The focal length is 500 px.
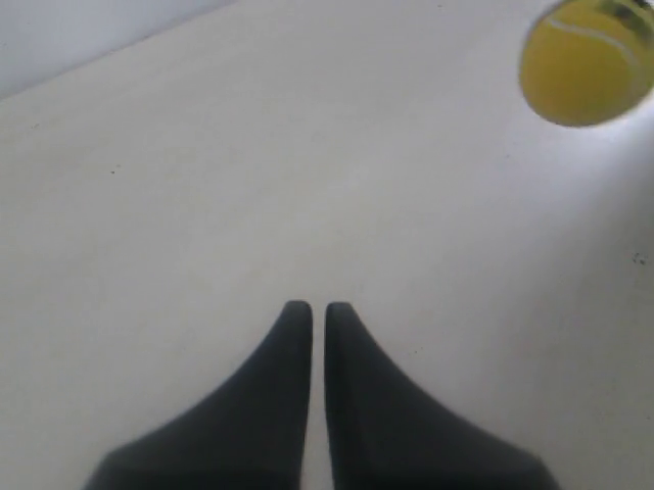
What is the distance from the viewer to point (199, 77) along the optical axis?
47.4 centimetres

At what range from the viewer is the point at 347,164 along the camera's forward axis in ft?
1.31

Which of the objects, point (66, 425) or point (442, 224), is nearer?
point (66, 425)

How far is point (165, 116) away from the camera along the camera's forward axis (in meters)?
0.43

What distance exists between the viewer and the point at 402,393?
77 millimetres

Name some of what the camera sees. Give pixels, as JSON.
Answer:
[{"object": "ball", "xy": [585, 63]}]

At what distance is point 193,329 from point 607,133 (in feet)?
1.25

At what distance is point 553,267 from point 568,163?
0.12 meters

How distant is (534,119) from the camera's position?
45.0 centimetres

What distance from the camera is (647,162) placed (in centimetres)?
41.4

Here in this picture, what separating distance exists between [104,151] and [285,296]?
0.20 m

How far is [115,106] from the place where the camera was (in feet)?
1.44

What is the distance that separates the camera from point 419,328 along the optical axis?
11.88 inches

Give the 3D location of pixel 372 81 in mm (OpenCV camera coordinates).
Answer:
(46, -136, 484)

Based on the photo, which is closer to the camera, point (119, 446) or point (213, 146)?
point (119, 446)

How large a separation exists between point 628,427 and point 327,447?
160mm

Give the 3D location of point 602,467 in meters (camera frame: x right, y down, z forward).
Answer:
(0.138, 0.122, 0.253)
